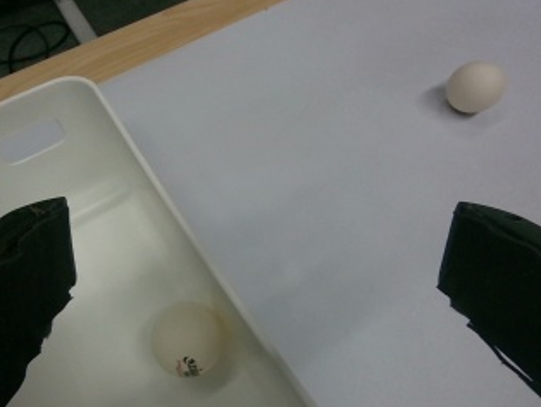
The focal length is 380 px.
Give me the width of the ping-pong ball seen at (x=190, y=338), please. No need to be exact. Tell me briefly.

Approximately 46 millimetres.

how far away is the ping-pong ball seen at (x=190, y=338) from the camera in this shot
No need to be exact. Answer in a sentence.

It's roughly 224 millimetres from the lens.

